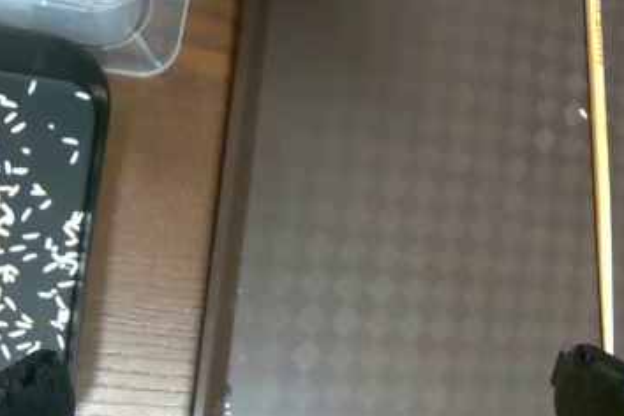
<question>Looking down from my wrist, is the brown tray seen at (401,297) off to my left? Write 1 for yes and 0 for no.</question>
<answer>0</answer>
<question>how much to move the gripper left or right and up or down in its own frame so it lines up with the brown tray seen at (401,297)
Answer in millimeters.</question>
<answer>right: 47 millimetres, down: 113 millimetres</answer>
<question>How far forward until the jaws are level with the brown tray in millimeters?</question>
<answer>166 millimetres</answer>
